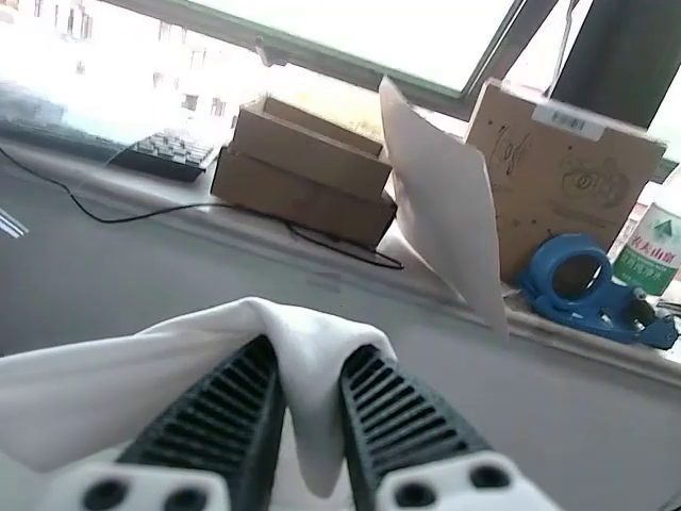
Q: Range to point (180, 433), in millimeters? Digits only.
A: 89
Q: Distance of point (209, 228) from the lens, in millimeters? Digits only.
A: 488
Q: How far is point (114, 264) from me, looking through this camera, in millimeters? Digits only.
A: 516
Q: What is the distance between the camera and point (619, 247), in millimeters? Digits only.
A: 585
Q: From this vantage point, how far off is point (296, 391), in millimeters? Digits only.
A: 115
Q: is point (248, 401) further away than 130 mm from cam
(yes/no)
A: no
